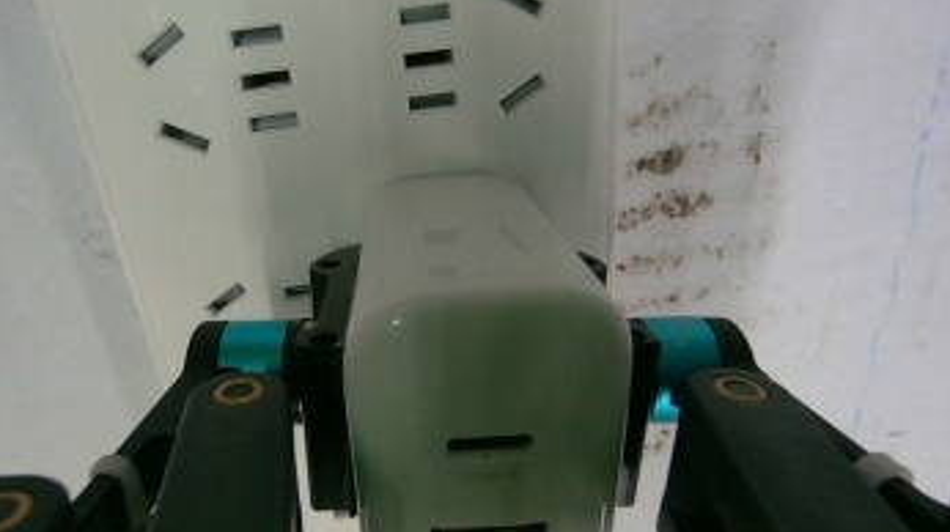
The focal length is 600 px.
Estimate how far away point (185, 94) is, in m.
0.091
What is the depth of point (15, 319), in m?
0.135
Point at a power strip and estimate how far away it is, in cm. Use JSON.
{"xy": [350, 122], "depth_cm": 9.4}
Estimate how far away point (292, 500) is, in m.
0.059
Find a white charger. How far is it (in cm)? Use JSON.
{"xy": [481, 423], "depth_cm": 6.5}
